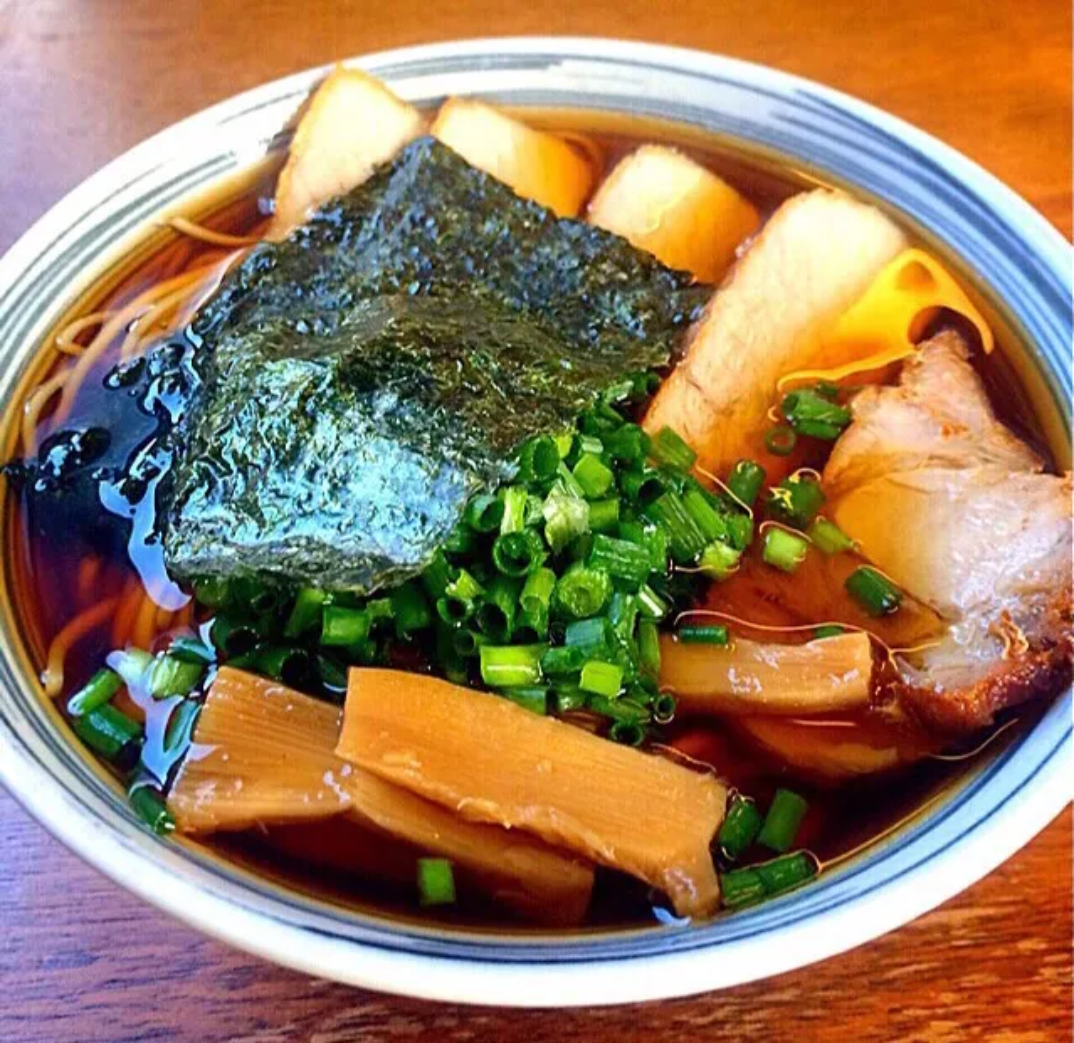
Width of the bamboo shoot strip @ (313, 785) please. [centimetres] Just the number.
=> 1.7
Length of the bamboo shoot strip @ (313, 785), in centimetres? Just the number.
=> 6.7
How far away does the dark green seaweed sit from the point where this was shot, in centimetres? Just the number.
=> 28.3
